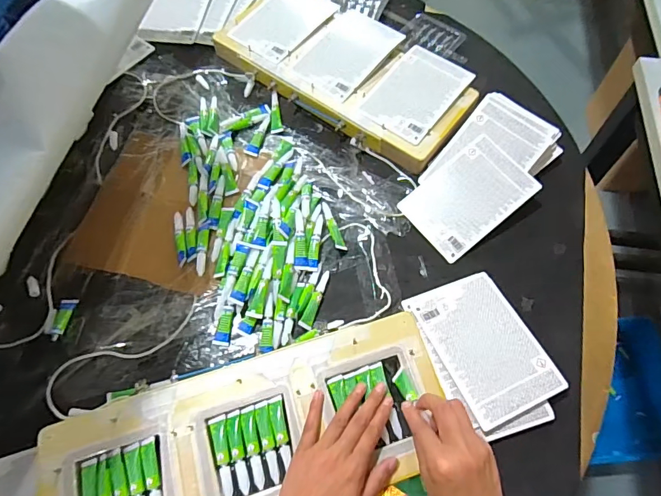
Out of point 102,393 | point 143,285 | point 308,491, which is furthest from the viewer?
point 143,285

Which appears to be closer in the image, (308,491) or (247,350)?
(308,491)

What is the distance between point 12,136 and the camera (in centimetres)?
47.8

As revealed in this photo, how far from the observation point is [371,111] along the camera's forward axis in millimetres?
654

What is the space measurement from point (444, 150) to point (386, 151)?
86mm

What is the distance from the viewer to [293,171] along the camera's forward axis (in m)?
0.639

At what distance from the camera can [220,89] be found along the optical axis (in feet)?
2.400

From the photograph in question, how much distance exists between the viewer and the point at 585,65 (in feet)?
5.992

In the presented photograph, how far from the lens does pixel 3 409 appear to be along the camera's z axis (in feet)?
1.724

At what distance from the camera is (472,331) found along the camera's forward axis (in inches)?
20.71

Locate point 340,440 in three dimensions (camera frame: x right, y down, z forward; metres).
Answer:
(0.011, 0.192, 0.434)

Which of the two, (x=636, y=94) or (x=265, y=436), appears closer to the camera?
(x=265, y=436)

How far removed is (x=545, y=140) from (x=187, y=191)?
519 millimetres

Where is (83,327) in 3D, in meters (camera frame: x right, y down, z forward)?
(-0.310, 0.100, 0.566)

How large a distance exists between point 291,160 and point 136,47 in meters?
0.376

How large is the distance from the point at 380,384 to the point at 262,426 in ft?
0.444

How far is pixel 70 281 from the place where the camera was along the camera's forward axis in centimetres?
59.1

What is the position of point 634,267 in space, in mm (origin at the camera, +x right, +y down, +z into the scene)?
(998, 65, 1369)

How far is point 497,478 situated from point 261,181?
1.527 feet

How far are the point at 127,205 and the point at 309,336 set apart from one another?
12.72 inches

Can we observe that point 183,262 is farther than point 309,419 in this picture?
Yes

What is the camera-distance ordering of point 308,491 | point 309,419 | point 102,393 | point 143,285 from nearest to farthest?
point 308,491 < point 309,419 < point 102,393 < point 143,285

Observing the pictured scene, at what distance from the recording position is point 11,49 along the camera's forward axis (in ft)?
1.544
